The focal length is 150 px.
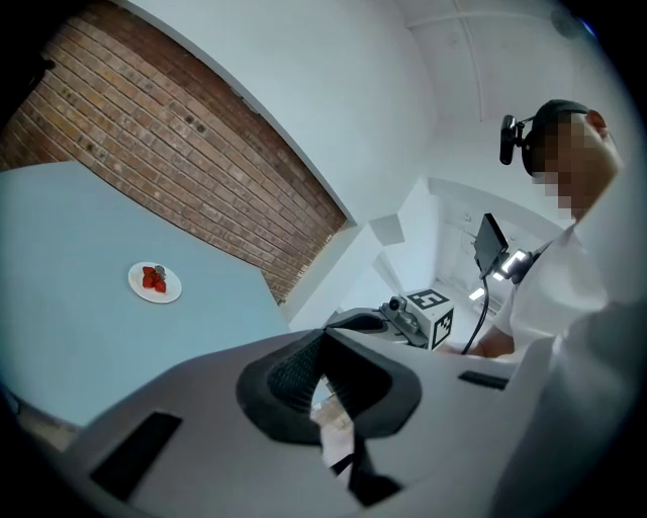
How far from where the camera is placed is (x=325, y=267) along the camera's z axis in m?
1.111

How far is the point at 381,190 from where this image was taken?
1065 mm

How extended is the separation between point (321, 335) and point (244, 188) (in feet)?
2.669

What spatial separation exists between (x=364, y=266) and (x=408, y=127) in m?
1.241

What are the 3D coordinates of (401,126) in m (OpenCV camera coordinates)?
(0.601, -0.996, 0.887)

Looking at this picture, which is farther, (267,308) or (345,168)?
(345,168)

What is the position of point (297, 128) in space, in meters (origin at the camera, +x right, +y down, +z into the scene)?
(-0.117, -0.578, 0.569)

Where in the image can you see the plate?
(155, 282)

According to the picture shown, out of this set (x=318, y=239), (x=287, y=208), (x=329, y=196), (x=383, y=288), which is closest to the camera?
(x=287, y=208)

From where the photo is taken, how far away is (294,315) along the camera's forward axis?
1083 mm

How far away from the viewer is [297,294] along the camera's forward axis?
1.145m

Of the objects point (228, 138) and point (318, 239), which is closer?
point (228, 138)

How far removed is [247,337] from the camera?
1.324 ft

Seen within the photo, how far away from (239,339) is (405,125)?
164.1 cm

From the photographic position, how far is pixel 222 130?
1.617ft

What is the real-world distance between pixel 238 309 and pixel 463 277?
5403mm

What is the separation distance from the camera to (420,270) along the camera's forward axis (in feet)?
8.815

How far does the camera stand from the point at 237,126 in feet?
1.705
